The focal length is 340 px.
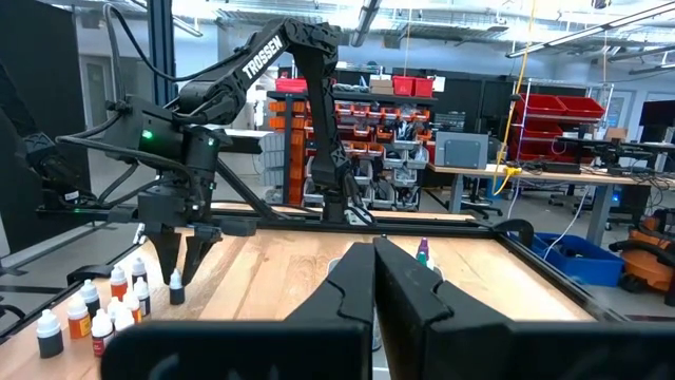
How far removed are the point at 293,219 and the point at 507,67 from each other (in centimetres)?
500.3

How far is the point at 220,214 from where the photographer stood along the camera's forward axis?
76.3 cm

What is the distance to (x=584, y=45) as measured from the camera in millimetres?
4728

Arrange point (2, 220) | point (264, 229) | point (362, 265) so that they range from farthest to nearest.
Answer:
1. point (2, 220)
2. point (264, 229)
3. point (362, 265)

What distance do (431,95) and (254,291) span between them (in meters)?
2.044

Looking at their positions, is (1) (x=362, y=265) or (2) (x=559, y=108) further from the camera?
(2) (x=559, y=108)

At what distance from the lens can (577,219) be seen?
3406 mm

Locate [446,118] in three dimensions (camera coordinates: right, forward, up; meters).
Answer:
(1.182, 3.769, 0.801)

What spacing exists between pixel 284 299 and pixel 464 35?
198.30 inches

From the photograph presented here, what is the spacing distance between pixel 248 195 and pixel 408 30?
179.23 inches

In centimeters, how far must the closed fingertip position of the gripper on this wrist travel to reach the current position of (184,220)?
35.1

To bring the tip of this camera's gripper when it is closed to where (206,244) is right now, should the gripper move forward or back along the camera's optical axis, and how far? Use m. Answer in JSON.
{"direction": "forward", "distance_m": 0.345}

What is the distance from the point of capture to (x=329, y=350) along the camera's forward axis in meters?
0.036

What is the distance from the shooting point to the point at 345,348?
3.6 cm

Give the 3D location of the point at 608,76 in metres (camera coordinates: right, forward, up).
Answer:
(3.801, 4.801, 1.625)

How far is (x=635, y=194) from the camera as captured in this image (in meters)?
3.295

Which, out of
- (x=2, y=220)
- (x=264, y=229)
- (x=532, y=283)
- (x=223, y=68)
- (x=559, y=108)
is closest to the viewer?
(x=223, y=68)

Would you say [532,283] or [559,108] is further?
[559,108]

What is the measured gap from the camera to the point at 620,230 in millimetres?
3157

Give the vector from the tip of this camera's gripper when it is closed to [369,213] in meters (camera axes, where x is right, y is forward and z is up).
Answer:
(0.058, 0.666, -0.032)

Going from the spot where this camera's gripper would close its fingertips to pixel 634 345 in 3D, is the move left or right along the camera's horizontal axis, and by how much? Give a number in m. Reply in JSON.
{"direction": "right", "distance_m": 0.020}

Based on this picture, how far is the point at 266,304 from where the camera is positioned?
1.529ft

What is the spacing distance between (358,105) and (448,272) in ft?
5.841

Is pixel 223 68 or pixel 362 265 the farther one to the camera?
pixel 223 68

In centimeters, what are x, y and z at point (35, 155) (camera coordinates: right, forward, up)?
(-59.1, 66.0, 6.9)

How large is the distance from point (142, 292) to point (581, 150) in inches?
162.59

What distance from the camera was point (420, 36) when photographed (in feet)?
15.281
